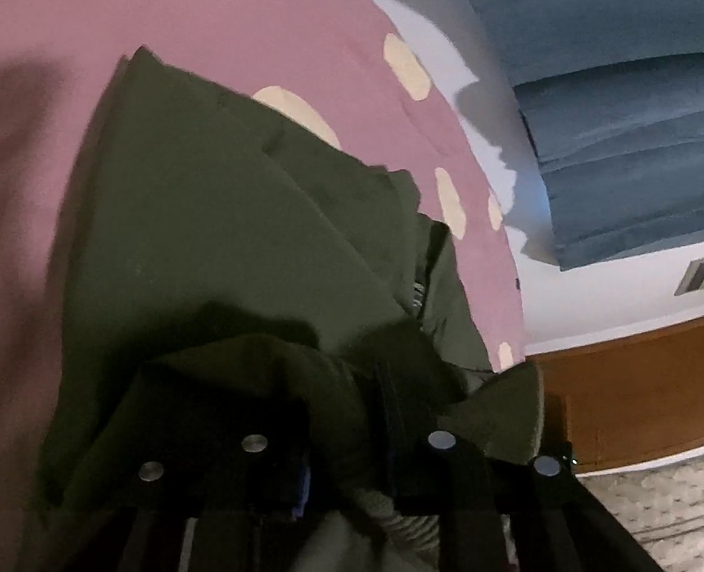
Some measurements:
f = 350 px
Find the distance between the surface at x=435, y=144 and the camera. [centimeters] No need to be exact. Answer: 42 centimeters
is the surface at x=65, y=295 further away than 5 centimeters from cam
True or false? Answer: true
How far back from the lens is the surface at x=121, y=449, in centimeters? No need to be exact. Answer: 8 centimeters
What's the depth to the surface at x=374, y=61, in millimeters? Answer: 307 millimeters
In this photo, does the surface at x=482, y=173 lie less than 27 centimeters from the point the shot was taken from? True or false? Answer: false
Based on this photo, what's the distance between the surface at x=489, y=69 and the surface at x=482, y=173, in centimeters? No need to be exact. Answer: 24 centimeters
